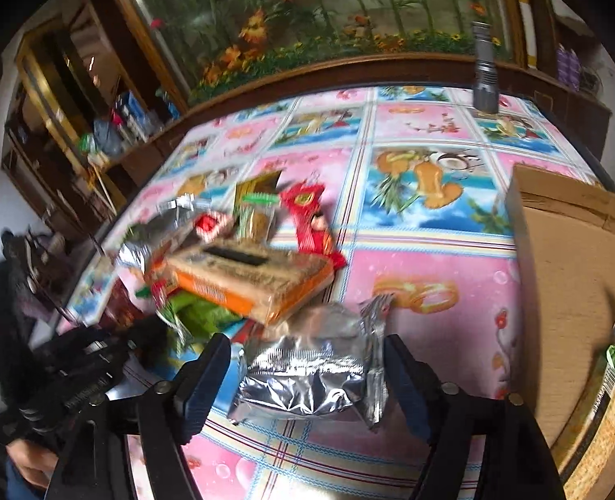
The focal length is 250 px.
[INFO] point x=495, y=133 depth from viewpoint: 23 cm
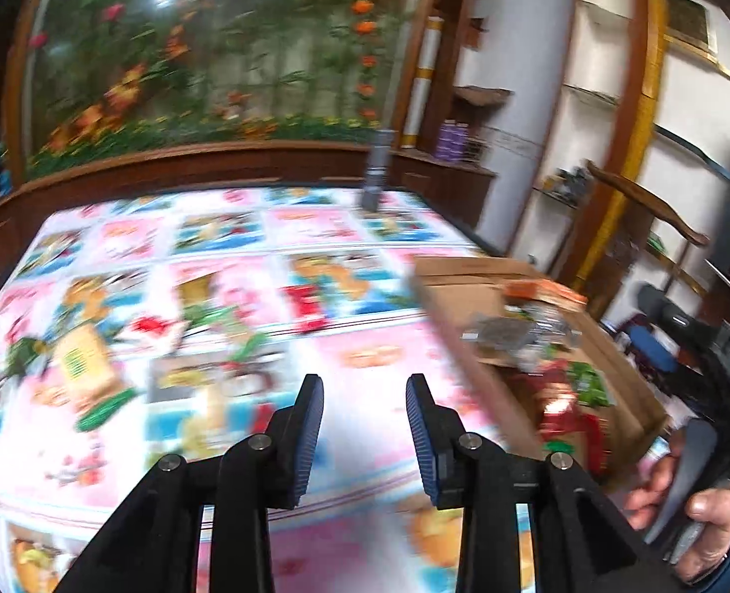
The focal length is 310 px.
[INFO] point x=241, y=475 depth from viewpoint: 6 cm
